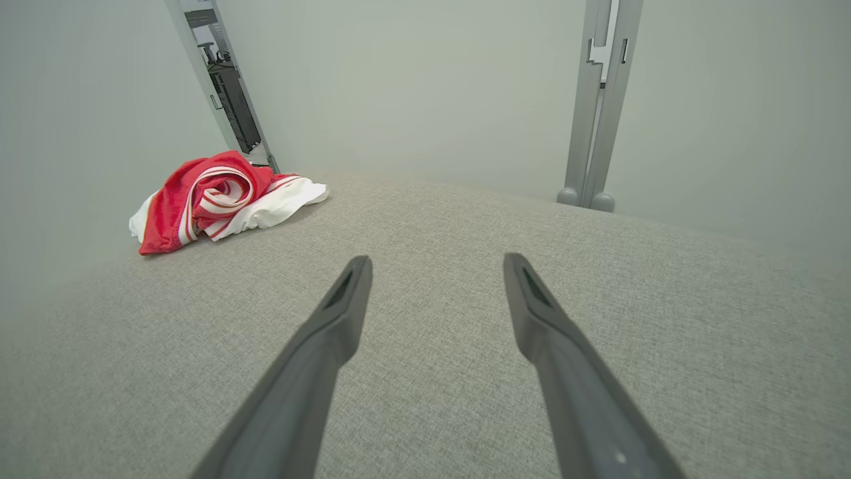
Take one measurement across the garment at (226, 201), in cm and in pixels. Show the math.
Actual size ≈ 9.7 cm
Opposite edges: (215, 155), (234, 234)
Apparent size = √((234 − 215)² + (234 − 155)²) = 81 px
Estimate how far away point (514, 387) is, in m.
0.19
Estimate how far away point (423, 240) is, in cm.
32.1
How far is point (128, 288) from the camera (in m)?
0.33
